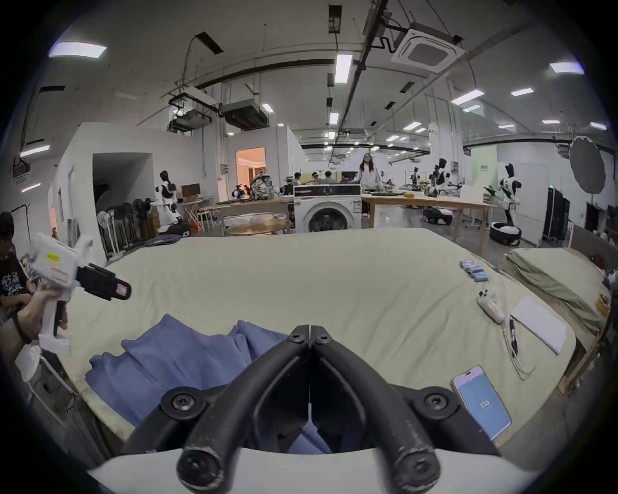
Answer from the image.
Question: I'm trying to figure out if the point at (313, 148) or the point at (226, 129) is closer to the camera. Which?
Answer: It looks like the point at (226, 129) is nearer.

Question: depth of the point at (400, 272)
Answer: The depth is 577 mm.

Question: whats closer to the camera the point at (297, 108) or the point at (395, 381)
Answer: Closer: the point at (395, 381)

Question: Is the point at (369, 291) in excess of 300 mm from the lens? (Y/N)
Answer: Y

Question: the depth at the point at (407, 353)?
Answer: Its depth is about 277 mm.

